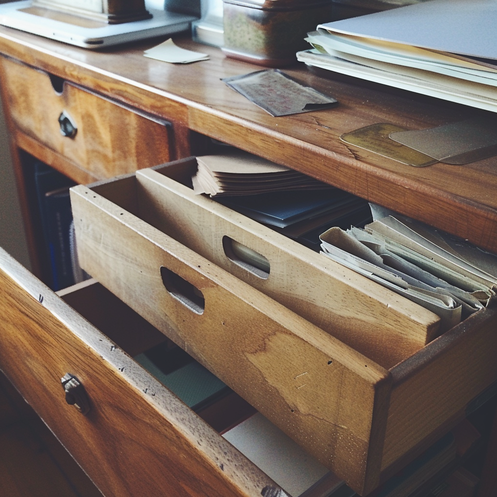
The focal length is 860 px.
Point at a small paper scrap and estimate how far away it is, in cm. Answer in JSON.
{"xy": [278, 93], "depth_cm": 102.4}
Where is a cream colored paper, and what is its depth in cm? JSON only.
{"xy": [173, 54], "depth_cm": 124.3}
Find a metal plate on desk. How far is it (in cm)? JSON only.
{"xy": [387, 144], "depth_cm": 86.4}
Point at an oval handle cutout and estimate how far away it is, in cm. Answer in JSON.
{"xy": [246, 257], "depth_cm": 91.5}
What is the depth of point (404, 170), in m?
0.810
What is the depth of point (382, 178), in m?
0.810
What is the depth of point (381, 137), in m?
0.884
